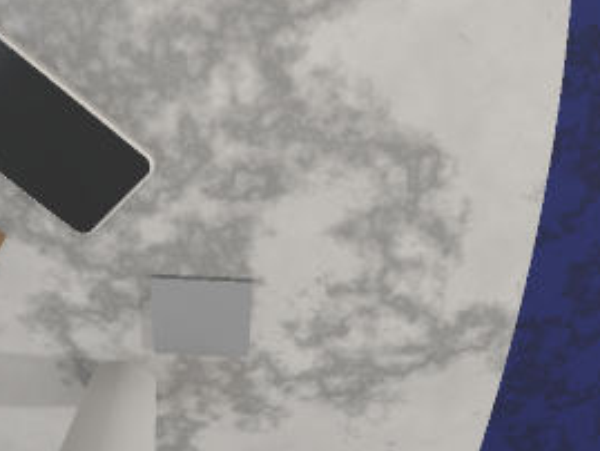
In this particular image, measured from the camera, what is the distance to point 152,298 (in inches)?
16.46

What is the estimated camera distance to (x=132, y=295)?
0.422m

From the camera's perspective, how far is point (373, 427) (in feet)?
1.645

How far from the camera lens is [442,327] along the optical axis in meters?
0.450

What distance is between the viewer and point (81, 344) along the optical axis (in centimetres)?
44.3

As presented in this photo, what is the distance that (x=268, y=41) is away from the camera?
33.9 centimetres

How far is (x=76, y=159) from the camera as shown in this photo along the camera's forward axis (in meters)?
0.359

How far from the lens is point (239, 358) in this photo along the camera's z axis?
1.493 ft

